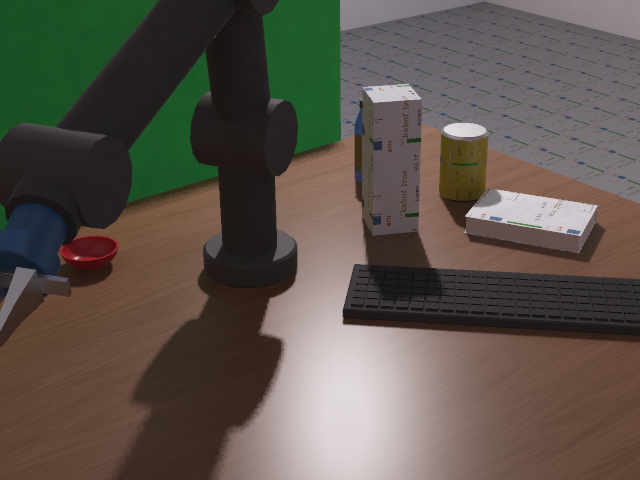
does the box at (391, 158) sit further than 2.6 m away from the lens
nope

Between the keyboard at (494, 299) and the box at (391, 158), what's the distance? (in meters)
around 0.28 m

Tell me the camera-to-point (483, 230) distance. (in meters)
around 1.56 m

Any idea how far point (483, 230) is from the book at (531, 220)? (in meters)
around 0.07 m

